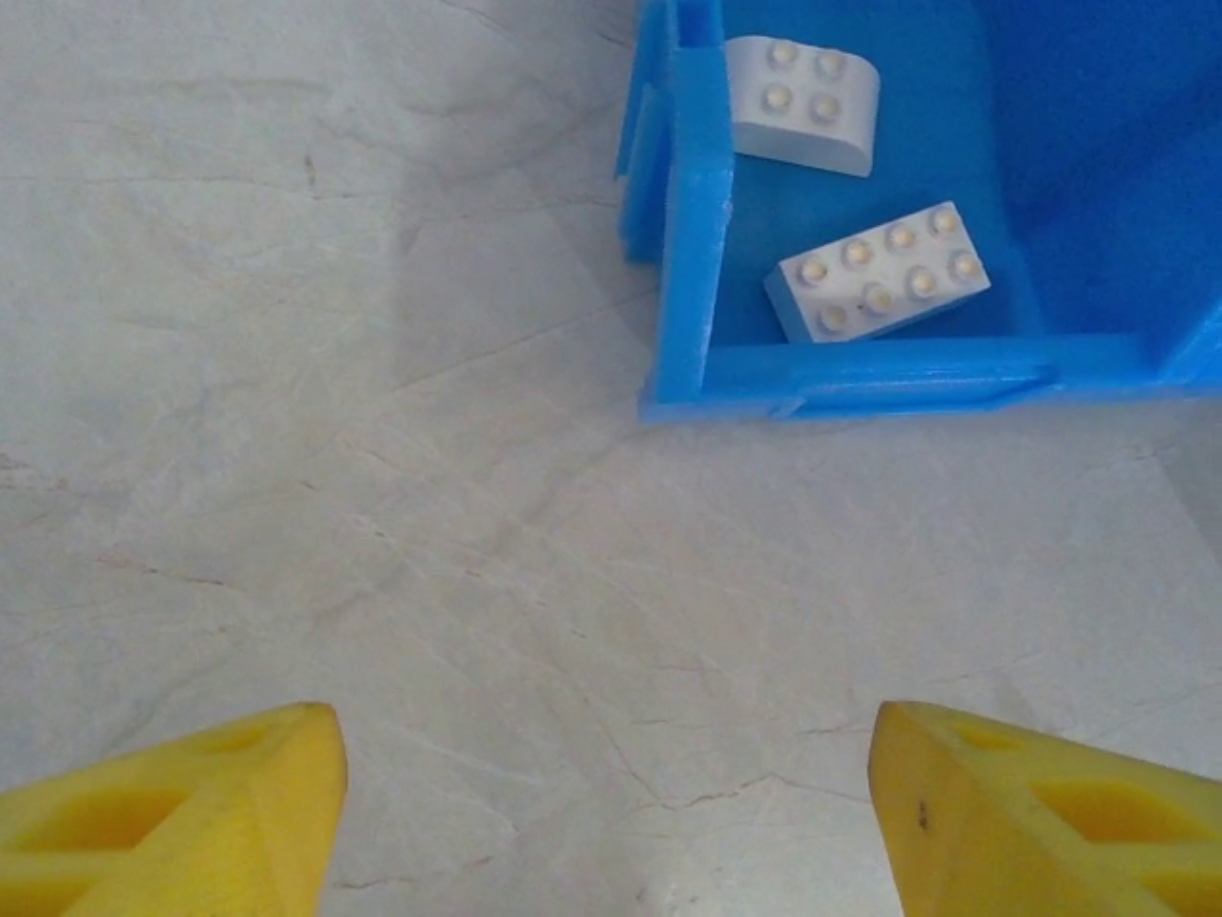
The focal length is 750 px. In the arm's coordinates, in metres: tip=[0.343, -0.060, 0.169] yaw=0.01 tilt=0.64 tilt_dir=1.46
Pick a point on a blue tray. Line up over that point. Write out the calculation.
Blue tray: at (1062, 119)
Where the gripper would land: (562, 653)
Offset right in the picture ≈ 0.163 m
Offset up in the picture ≈ 0.170 m
Picture right, in the arm's axes = (cos(yaw), sin(yaw)) = (cos(0.01), sin(0.01)) = (1.000, 0.010)
Picture up, in the arm's axes = (-sin(yaw), cos(yaw)) = (-0.010, 1.000)
Move = offset right * picture right + offset up * picture up = 0.163 * (1.000, 0.010) + 0.170 * (-0.010, 1.000) = (0.161, 0.172) m
Target = tip + move = (0.343, -0.060) + (0.161, 0.172) = (0.504, 0.112) m
Distance to move = sqrt(0.161^2 + 0.172^2) = 0.236 m
Lined up already (within 0.02 m)? 0.236 >= 0.02, so no
